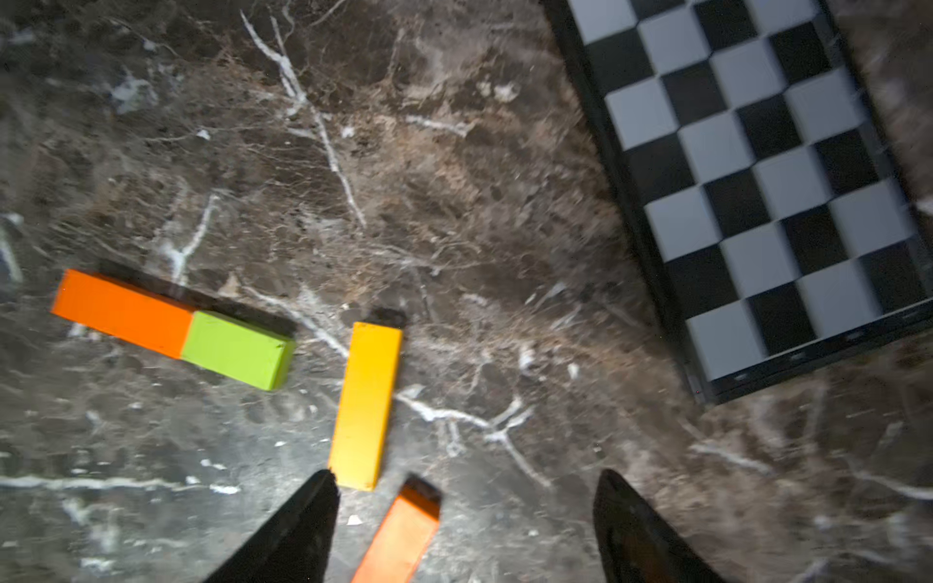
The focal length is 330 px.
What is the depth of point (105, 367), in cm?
21.7
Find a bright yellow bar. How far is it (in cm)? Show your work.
Pixel: (367, 379)
Edges: (340, 402), (389, 411)
Apparent size = √((389 − 340)² + (411 − 402)²) = 50 px
True size ≈ 3.0 cm
Depth = focal length × true size / apparent size = 330 × 3.0 / 50 = 19.8 cm
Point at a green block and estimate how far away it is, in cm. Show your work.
Pixel: (228, 347)
Edges: (188, 333), (287, 368)
Apparent size = √((287 − 188)² + (368 − 333)²) = 105 px
True size ≈ 6.4 cm
Depth = focal length × true size / apparent size = 330 × 6.4 / 105 = 20.1 cm
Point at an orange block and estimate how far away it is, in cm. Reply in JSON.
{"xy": [98, 302], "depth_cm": 20.5}
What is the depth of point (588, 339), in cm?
20.9
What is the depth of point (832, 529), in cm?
19.7
